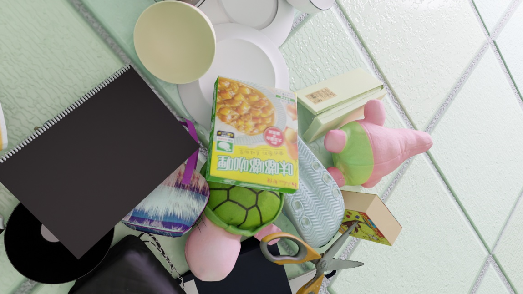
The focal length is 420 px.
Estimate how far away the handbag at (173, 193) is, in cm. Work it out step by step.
Edge pixels: (194, 125), (133, 229)
Actual span ≈ 17.3 cm
Span in the image = √((194 - 133)² + (229 - 125)²) = 121 px
Depth = focal length · actual span / span in the image = 420 · 17.3 / 121 = 60.0 cm
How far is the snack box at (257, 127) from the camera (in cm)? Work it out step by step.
Edge pixels: (251, 83), (251, 188)
Actual span ≈ 15.6 cm
Span in the image = 188 - 83 = 105 px
Depth = focal length · actual span / span in the image = 420 · 15.6 / 105 = 62.4 cm
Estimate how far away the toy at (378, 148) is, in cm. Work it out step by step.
Edge pixels: (339, 187), (423, 131)
Actual span ≈ 19.0 cm
Span in the image = √((423 - 339)² + (187 - 131)²) = 101 px
Depth = focal length · actual span / span in the image = 420 · 19.0 / 101 = 79.0 cm
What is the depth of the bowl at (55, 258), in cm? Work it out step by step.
Edge pixels: (4, 228), (105, 255)
Actual span ≈ 13.4 cm
Span in the image = √((105 - 4)² + (255 - 228)²) = 105 px
Depth = focal length · actual span / span in the image = 420 · 13.4 / 105 = 53.6 cm
